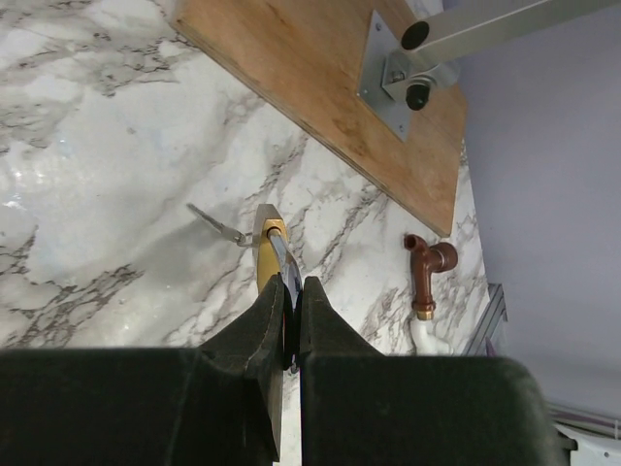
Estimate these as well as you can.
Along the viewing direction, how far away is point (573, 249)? 0.631 m
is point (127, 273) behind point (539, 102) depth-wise no
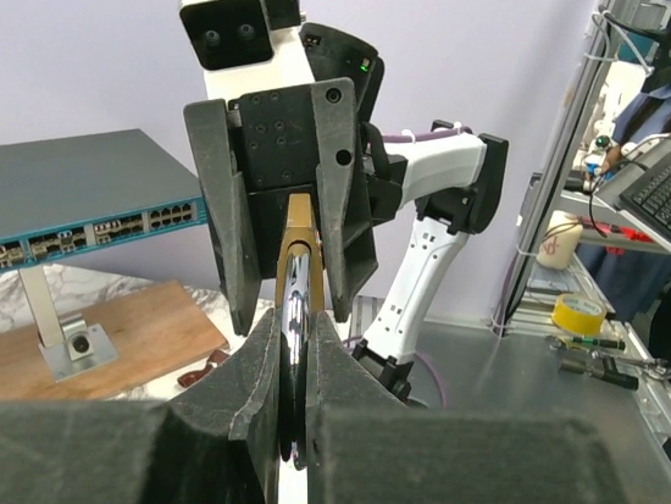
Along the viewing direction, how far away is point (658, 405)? 0.830 m
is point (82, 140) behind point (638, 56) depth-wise yes
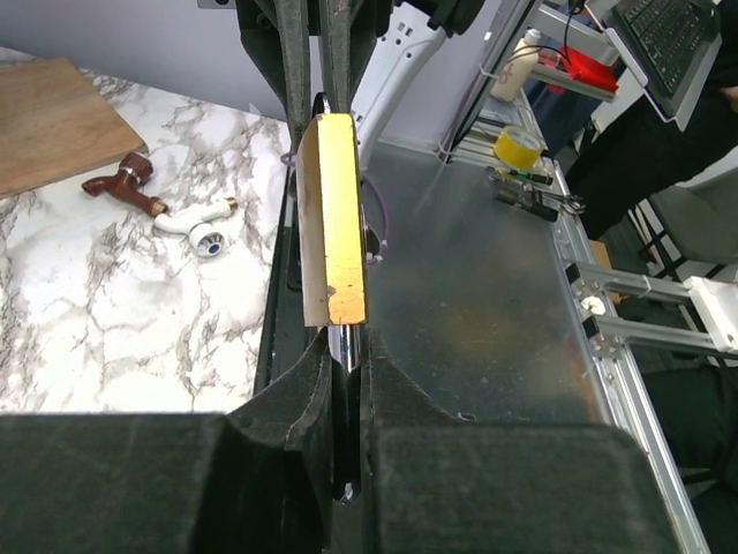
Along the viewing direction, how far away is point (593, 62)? 1.328 m
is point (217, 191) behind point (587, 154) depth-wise no
